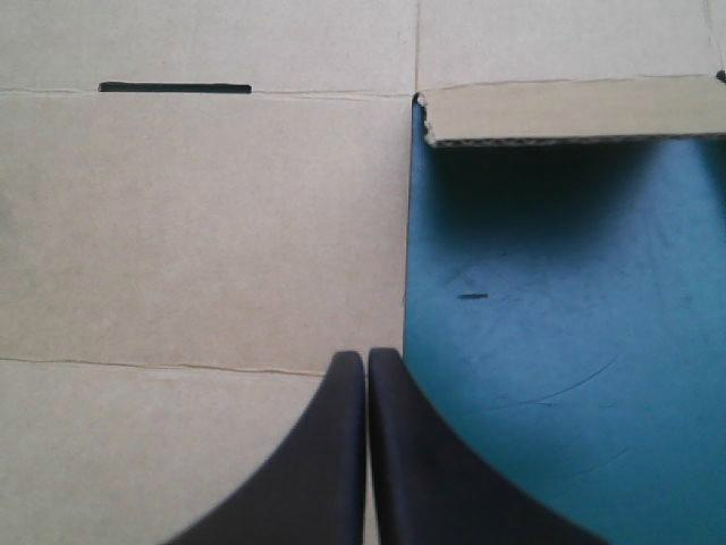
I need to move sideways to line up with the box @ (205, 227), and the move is 5.4 centimetres to the left.
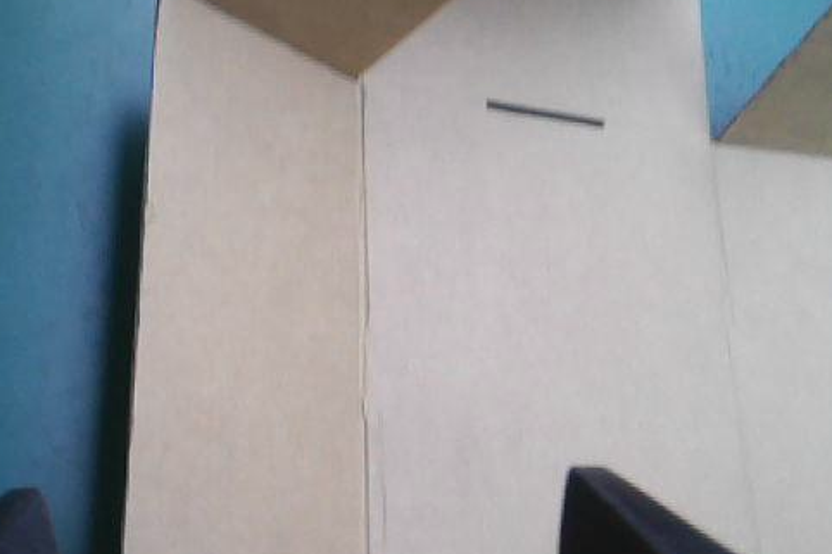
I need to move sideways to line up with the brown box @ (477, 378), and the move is 7.1 centimetres to the right.
